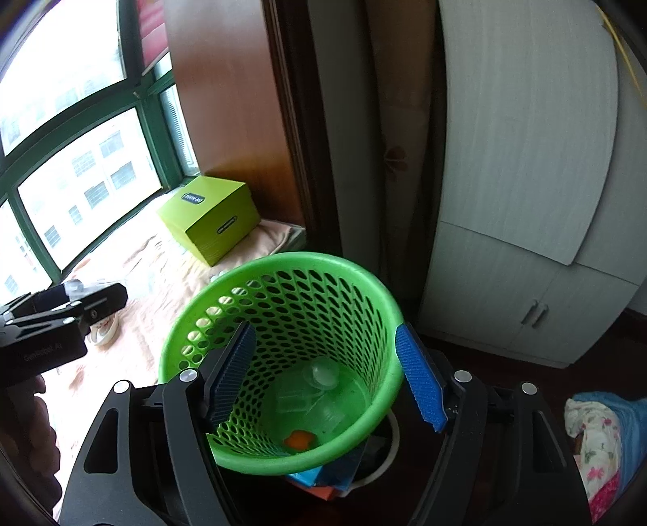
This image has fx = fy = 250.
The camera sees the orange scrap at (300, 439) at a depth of 33.0 cm.
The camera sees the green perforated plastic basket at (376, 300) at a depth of 25.7 cm.
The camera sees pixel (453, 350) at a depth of 79.4 cm.
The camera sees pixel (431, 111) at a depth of 48.1 cm.
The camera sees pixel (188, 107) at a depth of 39.9 cm.
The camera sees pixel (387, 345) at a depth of 23.3 cm.
